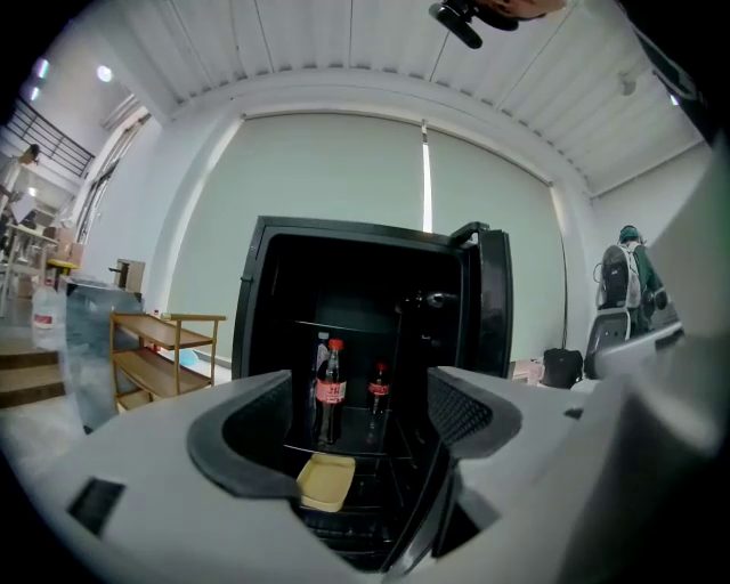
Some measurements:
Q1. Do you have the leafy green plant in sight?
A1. nope

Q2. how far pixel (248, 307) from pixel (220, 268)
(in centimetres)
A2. About 102.5 cm apart.

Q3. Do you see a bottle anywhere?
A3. yep

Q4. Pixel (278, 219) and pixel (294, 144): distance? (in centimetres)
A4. It's about 139.0 cm.

